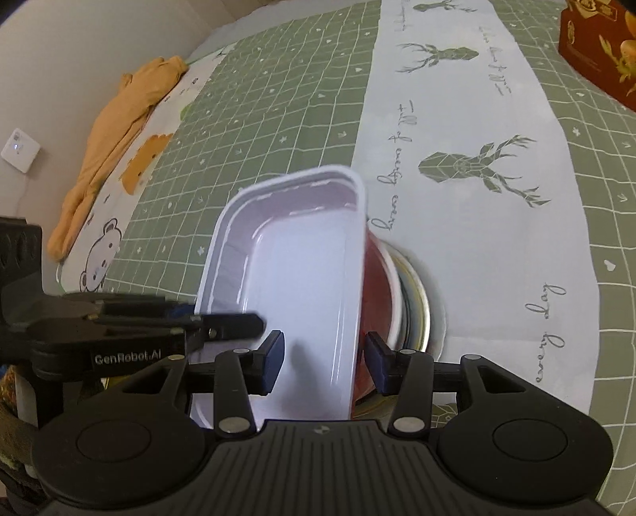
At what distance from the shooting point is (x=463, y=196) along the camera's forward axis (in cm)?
30.7

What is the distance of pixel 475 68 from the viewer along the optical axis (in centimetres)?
37.0

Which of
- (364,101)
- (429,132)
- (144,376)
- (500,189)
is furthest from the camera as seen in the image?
(364,101)

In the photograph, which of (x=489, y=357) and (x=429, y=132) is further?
(x=429, y=132)

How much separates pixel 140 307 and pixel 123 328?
0.211 feet

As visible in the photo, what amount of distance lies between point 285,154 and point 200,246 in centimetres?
19.7

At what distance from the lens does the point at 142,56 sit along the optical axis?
949mm

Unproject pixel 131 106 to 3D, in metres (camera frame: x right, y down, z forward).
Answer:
(-0.720, -0.611, 0.829)

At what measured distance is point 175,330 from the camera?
139 millimetres

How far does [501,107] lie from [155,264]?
0.628 m

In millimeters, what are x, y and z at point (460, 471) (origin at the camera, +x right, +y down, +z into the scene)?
(25, 36, 40)

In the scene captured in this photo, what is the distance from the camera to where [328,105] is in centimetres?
45.4

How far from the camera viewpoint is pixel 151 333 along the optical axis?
0.127 metres

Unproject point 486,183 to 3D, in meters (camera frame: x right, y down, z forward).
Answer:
(0.192, -0.099, 0.299)

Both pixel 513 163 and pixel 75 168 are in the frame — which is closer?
pixel 513 163

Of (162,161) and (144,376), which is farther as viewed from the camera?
(162,161)

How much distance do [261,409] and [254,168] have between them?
0.395 meters

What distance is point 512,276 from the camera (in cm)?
25.5

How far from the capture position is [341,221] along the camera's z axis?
18.0 cm

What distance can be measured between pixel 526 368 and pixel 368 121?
38.6cm

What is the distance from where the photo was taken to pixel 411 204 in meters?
0.331

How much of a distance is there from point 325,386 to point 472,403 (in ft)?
0.307

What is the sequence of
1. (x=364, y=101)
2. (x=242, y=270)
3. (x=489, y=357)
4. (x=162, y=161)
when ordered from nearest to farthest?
(x=242, y=270), (x=489, y=357), (x=364, y=101), (x=162, y=161)
